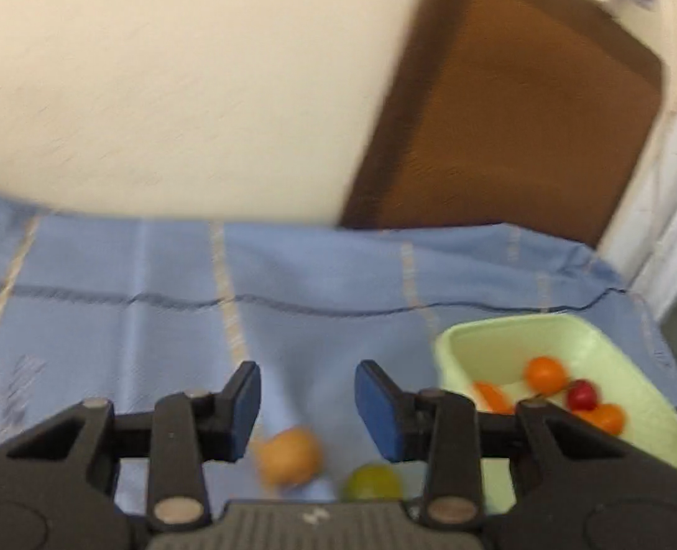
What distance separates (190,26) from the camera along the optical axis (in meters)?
0.283

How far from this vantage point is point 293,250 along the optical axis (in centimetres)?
37.8

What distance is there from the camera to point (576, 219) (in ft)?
1.688

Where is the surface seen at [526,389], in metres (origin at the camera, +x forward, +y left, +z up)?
(0.323, -0.143, -0.087)

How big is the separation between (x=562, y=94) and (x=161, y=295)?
1.297 feet

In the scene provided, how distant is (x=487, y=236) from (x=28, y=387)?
41.9 cm

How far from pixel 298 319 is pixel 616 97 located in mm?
406

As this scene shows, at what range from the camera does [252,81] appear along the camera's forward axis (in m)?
0.324

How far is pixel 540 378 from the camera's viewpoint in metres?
0.312

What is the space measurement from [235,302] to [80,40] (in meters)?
0.222

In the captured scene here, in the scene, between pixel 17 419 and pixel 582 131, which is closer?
pixel 17 419

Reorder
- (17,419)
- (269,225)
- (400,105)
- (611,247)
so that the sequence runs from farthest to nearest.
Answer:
(611,247)
(269,225)
(400,105)
(17,419)

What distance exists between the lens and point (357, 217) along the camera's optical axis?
414 millimetres

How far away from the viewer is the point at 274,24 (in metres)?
0.301

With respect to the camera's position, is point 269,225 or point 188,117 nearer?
point 188,117

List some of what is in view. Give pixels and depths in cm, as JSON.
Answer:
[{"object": "small tan round fruit", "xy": [290, 457], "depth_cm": 20.2}, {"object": "small green round fruit", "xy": [373, 482], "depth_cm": 20.2}, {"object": "light green plastic tub", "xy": [633, 396], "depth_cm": 29.1}, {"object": "pale blue striped cloth", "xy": [116, 309], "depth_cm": 27.4}]

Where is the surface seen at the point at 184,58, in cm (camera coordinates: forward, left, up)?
(29.7, 11.1, 15.8)

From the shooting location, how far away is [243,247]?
14.46 inches
